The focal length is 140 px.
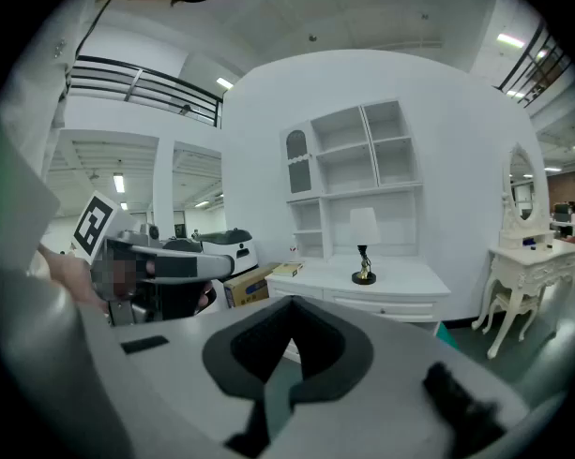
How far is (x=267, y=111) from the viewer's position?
147.6 cm

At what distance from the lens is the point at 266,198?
63.31 inches

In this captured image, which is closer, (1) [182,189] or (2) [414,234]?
(2) [414,234]

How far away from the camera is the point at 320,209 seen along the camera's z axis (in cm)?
104.8

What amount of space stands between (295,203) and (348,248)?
616 mm

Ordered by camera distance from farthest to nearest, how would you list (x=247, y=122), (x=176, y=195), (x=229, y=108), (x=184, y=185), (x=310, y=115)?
(x=176, y=195) > (x=184, y=185) > (x=229, y=108) > (x=247, y=122) > (x=310, y=115)

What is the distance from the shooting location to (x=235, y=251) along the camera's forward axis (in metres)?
1.353

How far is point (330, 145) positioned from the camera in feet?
3.800

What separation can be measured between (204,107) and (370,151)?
2.925 metres

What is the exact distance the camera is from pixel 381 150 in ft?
2.841

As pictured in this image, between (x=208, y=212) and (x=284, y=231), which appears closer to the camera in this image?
(x=284, y=231)

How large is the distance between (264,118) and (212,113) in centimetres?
148.4

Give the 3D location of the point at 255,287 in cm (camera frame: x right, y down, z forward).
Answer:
(-27.5, 49.8, 116.3)

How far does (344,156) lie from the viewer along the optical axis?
103.6 centimetres

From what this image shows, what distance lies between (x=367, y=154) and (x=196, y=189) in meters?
5.173

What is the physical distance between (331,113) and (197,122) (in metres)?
2.090

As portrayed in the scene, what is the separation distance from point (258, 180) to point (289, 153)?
2.142ft

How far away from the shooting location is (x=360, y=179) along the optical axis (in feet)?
3.520

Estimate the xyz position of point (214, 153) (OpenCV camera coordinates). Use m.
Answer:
(-1.247, -1.290, 2.079)

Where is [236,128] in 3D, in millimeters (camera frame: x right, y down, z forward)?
(-782, -1537, 1826)

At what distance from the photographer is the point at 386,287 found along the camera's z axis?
0.582 m

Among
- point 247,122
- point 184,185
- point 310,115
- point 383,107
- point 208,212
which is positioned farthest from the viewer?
point 208,212
